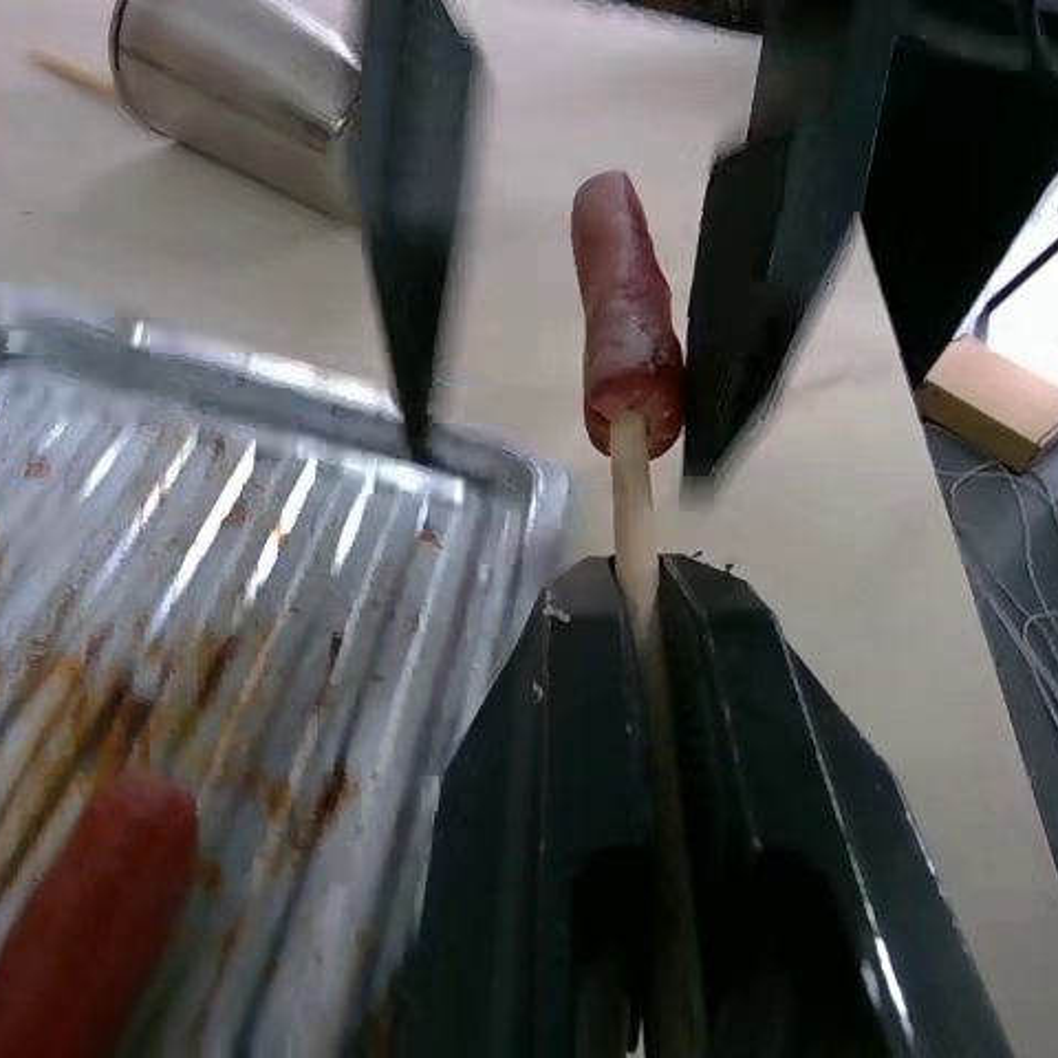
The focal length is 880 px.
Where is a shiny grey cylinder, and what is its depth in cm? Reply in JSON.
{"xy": [247, 82], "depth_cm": 28.7}
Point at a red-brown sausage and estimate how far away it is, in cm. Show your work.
Position in the image: (629, 347)
Edges: (586, 318), (670, 312)
Span in pixels = √((670 − 586)² + (318 − 312)²) = 84 px
True span ≈ 1.2 cm
Distance = focal length × true span ÷ span in pixels = 880 × 1.2 ÷ 84 = 12.6 cm
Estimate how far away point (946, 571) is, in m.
0.206
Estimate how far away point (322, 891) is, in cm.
13.2
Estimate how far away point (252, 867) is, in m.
0.133
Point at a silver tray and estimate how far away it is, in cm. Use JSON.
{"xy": [159, 545], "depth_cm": 17.3}
